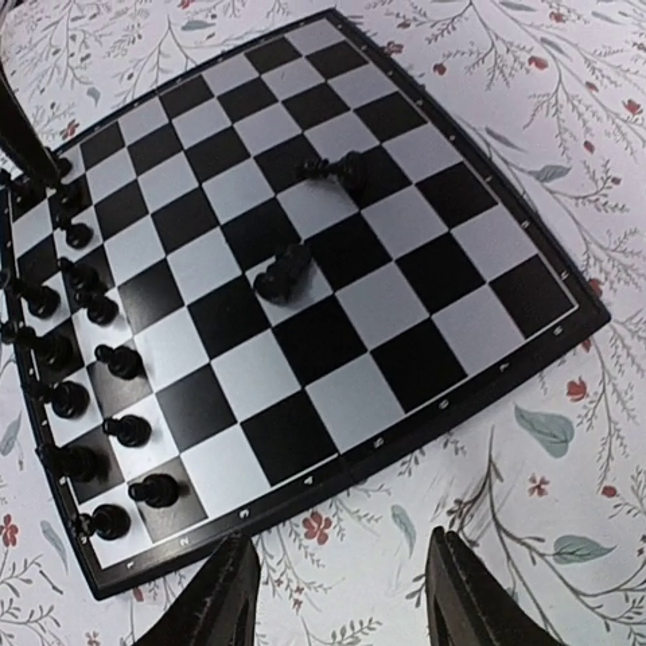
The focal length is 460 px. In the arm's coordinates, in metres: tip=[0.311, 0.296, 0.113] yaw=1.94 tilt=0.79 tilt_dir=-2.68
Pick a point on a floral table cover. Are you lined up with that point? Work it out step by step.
Floral table cover: pixel (602, 487)
Spot straight below the gripper: (361, 516)
Error right in the image ≈ 0.115 m
Error up in the image ≈ 0.003 m
Image right, in the arm's axes = (cos(yaw), sin(yaw)) = (cos(1.94), sin(1.94)) = (-0.361, 0.933)
Image up, in the arm's axes = (-sin(yaw), cos(yaw)) = (-0.933, -0.361)
Move = error right × image right + error up × image up = 0.115 × (-0.361, 0.933) + 0.003 × (-0.933, -0.361) = (-0.044, 0.106) m
New position = tip + move = (0.311, 0.296) + (-0.044, 0.106) = (0.267, 0.402) m
Distance to move = √((-0.044)² + 0.106²) = 0.115 m
Lined up (within 0.02 m)? 0.115 ≥ 0.02, so no
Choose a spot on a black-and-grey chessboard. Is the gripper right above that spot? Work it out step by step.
Black-and-grey chessboard: pixel (440, 295)
Spot straight below the gripper: (361, 516)
Error right in the image ≈ 0.040 m
Error up in the image ≈ 0.096 m
Image right, in the arm's axes = (cos(yaw), sin(yaw)) = (cos(1.94), sin(1.94)) = (-0.361, 0.933)
Image up, in the arm's axes = (-sin(yaw), cos(yaw)) = (-0.933, -0.361)
Move = error right × image right + error up × image up = 0.040 × (-0.361, 0.933) + 0.096 × (-0.933, -0.361) = (-0.104, 0.003) m
New position = tip + move = (0.311, 0.296) + (-0.104, 0.003) = (0.207, 0.299) m
Distance to move = √((-0.104)² + 0.003²) = 0.104 m
Lined up (within 0.02 m)? 0.104 ≥ 0.02, so no
